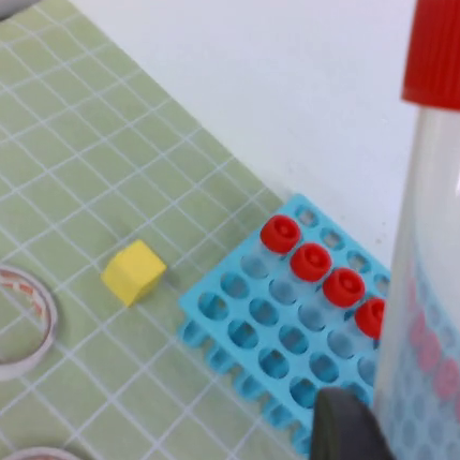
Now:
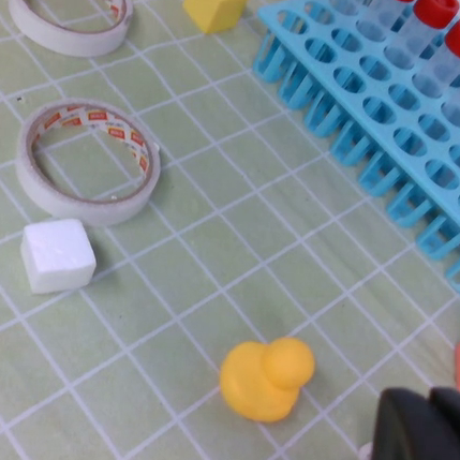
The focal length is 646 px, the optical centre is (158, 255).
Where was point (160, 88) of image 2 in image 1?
[94, 391]
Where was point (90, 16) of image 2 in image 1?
[14, 321]
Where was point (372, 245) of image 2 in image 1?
out of view
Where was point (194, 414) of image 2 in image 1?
out of view
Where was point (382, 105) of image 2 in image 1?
[303, 380]
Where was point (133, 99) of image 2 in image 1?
[70, 415]
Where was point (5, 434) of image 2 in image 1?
out of view
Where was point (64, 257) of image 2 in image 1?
out of view
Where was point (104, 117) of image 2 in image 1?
out of view
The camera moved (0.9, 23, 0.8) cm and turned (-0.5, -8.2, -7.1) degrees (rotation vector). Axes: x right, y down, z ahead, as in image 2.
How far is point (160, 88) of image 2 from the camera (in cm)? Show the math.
Match in image 1: (94, 391)
Lens distortion: small
Corrected for the turn = (94, 391) rotated by (0.5, 8.2, 7.1) degrees = (171, 381)
Shift in y = 381 - 88 = 293 px
Pixels from centre = 381 - 255 = 126 px
Depth = (focal length * move down - pixels from centre * move ahead) / shift = (646 * 23 - 126 * 0.8) / 293 = (14858 - 100.8) / 293 = 14757.2 / 293 = 50.4 cm
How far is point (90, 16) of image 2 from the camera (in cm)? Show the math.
Match in image 1: (14, 321)
Lens distortion: small
Corrected for the turn = (14, 321) rotated by (0.5, 8.2, 7.1) degrees = (102, 302)
Shift in y = 302 - 16 = 286 px
Pixels from centre = 302 - 255 = 47 px
Depth = (focal length * move down - pixels from centre * move ahead) / shift = (646 * 23 - 47 * 0.8) / 286 = (14858 - 37.6) / 286 = 14820.4 / 286 = 51.8 cm
